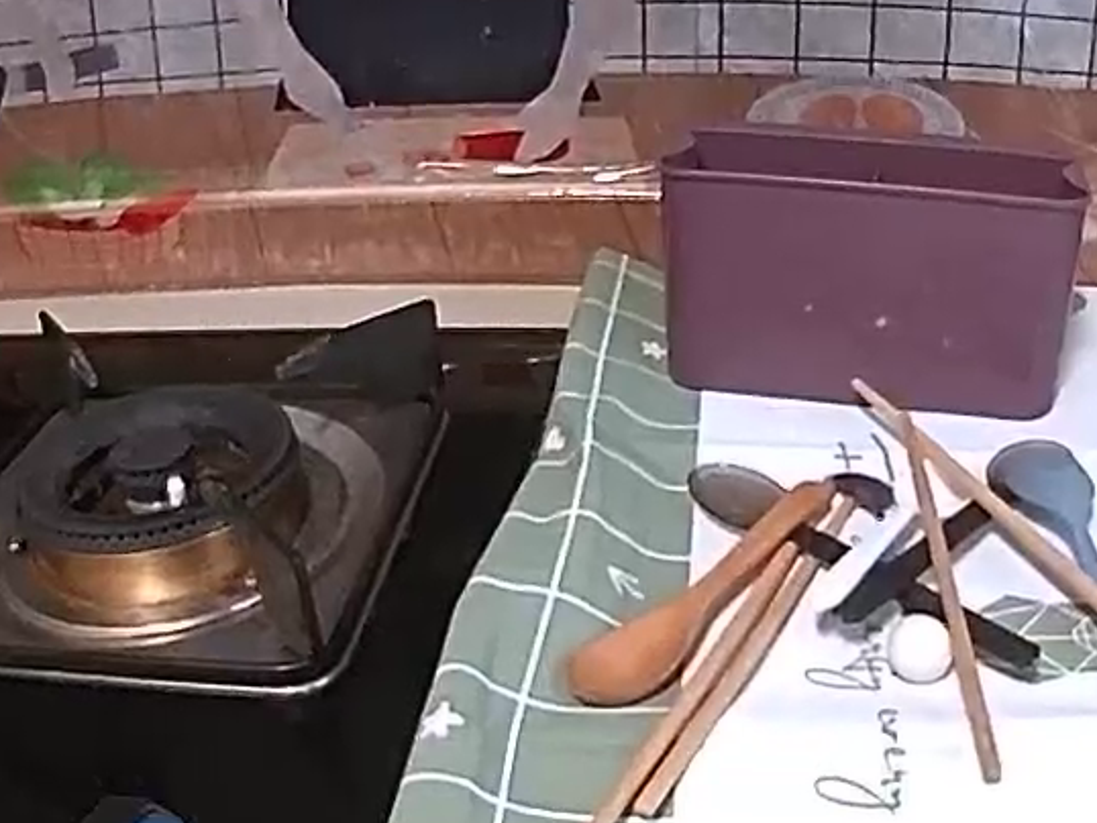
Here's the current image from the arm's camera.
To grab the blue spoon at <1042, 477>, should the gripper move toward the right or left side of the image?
right
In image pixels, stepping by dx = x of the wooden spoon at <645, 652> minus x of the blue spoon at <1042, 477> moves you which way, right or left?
left
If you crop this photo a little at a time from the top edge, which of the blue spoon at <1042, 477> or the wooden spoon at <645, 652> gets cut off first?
the blue spoon
